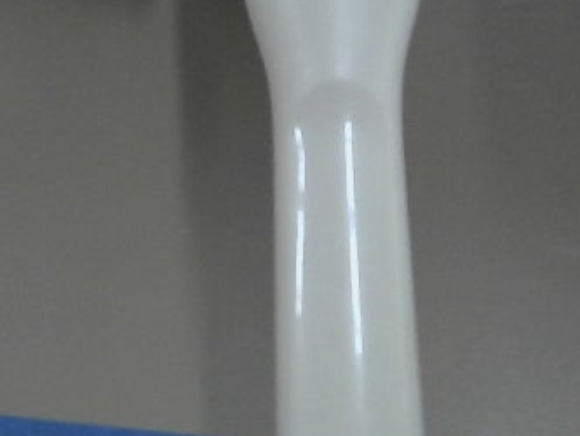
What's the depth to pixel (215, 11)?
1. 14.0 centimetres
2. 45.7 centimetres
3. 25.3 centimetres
3
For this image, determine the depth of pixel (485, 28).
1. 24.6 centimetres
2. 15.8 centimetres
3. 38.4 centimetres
1
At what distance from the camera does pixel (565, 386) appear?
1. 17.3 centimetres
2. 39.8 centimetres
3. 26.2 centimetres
3
